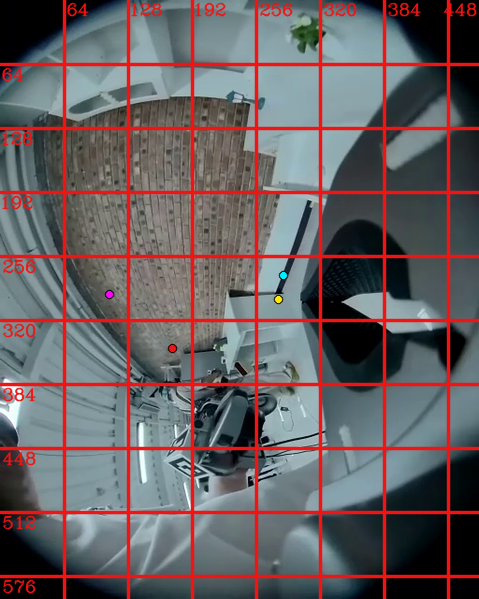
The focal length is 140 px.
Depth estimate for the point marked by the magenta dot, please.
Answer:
1.32 m.
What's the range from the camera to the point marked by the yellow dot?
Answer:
1.71 m.
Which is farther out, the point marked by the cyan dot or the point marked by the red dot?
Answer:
The point marked by the red dot.
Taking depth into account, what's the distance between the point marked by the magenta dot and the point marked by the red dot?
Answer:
1.45 m.
